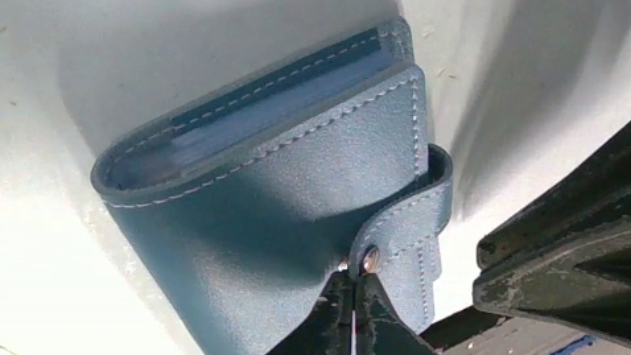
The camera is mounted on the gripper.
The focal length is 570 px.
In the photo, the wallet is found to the left of the gripper.
